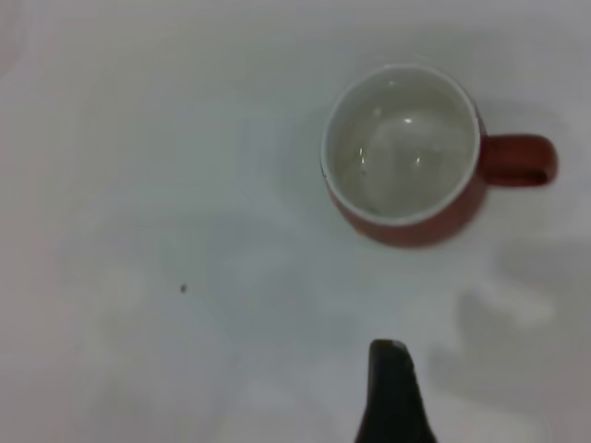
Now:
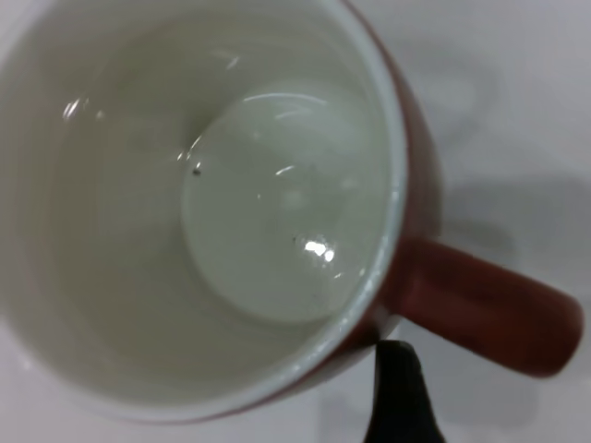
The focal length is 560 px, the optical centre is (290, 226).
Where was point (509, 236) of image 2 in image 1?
[409, 151]
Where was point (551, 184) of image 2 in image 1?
[417, 125]
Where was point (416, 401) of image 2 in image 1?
on the gripper
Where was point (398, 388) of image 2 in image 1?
on the gripper
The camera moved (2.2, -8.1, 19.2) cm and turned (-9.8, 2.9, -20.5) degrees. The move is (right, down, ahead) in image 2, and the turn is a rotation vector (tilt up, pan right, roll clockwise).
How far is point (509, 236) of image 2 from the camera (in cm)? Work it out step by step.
In image 1: (409, 151)
Lens distortion: small
Corrected for the turn = (409, 151) rotated by (9.8, -2.9, 20.5) degrees = (420, 97)
Parallax in y = 97 - 236 = -139 px
Pixels from centre = 97 - 226 = -129 px
Depth = (focal length · move down - pixels from centre · move ahead) / parallax = (560 · (-8.1) - (-129) · 19.2) / (-139) = (-4536 - (-2476.8)) / (-139) = -2059.2 / (-139) = 14.8 cm
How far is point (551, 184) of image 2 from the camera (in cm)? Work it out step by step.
In image 1: (417, 125)
Lens distortion: small
Corrected for the turn = (417, 125) rotated by (9.8, -2.9, 20.5) degrees = (438, 74)
Parallax in x = 438 - 551 = -113 px
Pixels from centre = 438 - 290 = 148 px
Depth = (focal length · move right - pixels from centre · move ahead) / parallax = (560 · 2.2 - 148 · 19.2) / (-113) = (1232 - 2841.6) / (-113) = -1609.6 / (-113) = 14.2 cm
